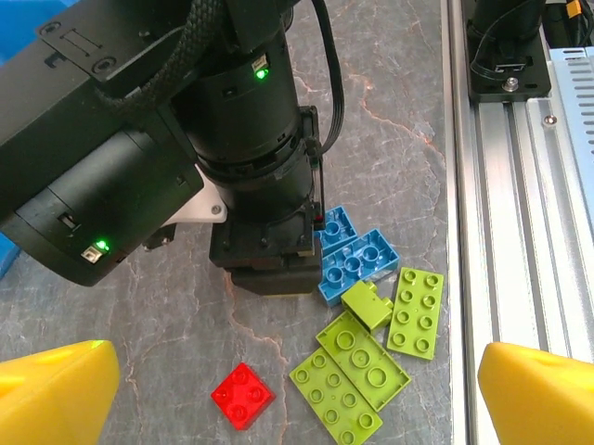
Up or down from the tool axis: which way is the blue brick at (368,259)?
down
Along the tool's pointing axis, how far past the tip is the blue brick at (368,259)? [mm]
177
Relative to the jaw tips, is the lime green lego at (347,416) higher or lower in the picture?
lower
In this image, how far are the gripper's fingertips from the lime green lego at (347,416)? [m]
0.177
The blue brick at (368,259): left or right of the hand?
right
